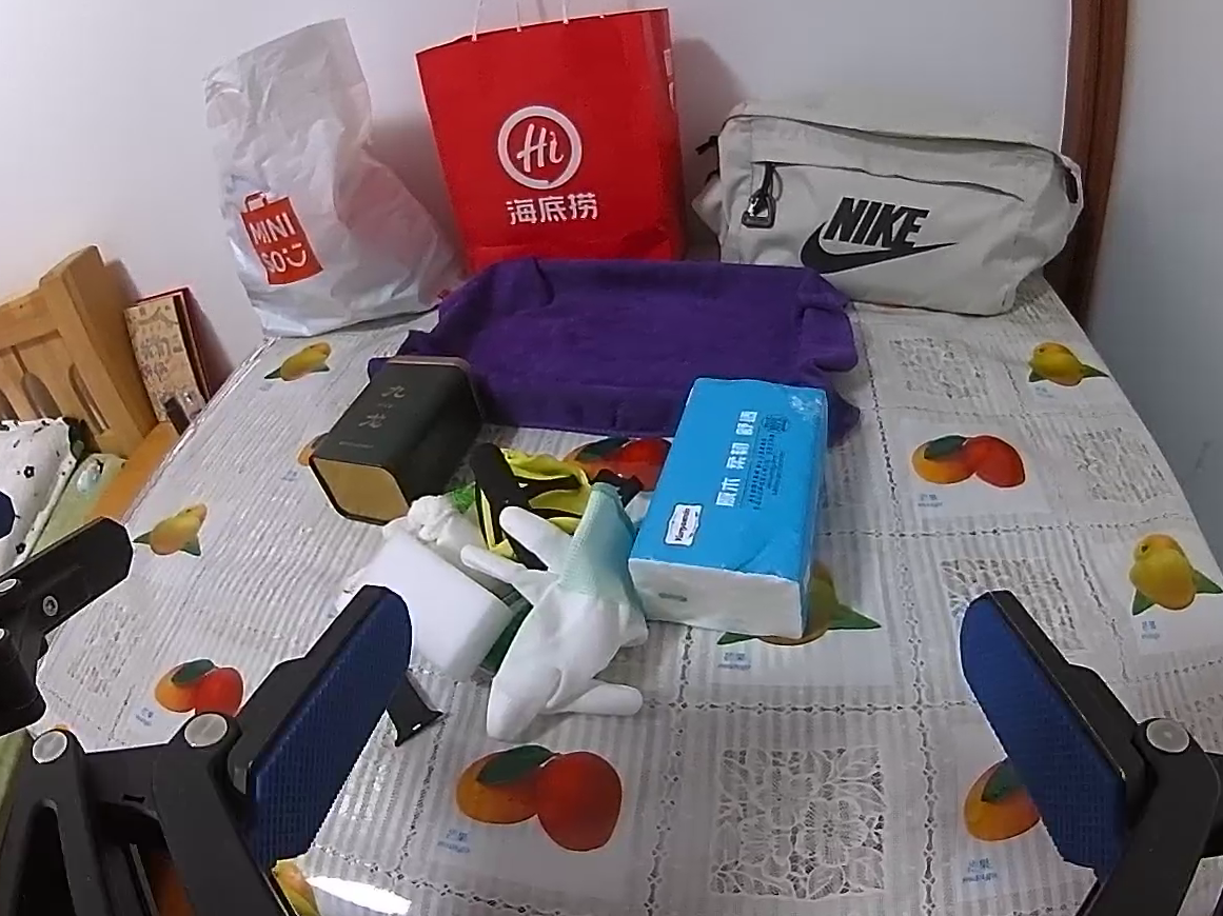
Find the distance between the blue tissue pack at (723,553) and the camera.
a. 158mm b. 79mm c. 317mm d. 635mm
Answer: c
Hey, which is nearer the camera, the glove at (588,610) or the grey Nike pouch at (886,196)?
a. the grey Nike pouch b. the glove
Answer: b
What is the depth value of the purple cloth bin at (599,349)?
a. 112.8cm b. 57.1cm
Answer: b
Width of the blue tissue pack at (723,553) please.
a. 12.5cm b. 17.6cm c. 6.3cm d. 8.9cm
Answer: d
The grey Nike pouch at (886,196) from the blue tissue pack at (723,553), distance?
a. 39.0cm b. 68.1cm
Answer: a
